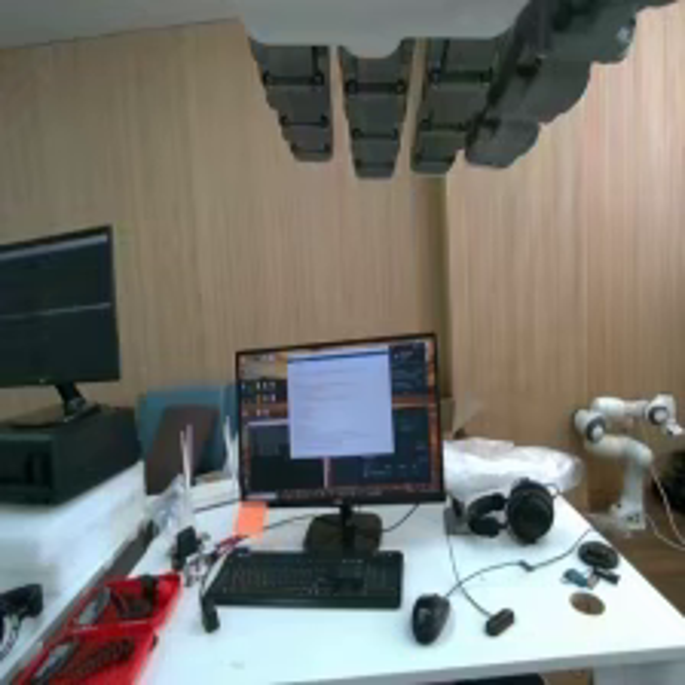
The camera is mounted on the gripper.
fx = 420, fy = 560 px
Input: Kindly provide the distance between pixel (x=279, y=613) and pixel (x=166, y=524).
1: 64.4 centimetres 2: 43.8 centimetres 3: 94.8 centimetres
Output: 2
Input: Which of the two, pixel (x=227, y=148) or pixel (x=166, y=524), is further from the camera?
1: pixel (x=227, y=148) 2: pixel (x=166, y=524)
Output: 1
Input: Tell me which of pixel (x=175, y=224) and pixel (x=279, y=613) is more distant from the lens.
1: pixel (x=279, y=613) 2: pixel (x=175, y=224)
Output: 2
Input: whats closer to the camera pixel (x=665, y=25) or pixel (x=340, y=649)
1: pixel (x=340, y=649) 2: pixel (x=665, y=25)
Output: 1
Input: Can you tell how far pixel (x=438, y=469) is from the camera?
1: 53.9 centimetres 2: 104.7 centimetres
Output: 2
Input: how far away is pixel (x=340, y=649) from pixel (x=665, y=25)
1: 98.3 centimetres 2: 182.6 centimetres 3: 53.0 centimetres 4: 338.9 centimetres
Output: 4
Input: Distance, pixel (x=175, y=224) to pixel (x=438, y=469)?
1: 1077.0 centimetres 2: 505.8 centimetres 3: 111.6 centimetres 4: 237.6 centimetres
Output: 4
